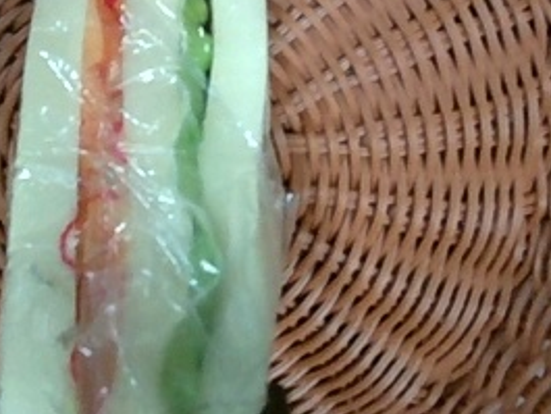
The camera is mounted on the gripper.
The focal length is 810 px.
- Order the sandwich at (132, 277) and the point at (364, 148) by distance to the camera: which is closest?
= sandwich at (132, 277)
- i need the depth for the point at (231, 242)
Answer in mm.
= 146
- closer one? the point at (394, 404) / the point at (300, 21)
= point at (300, 21)
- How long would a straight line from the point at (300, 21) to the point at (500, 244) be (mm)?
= 83
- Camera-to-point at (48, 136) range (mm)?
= 146
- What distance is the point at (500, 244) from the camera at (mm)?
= 227
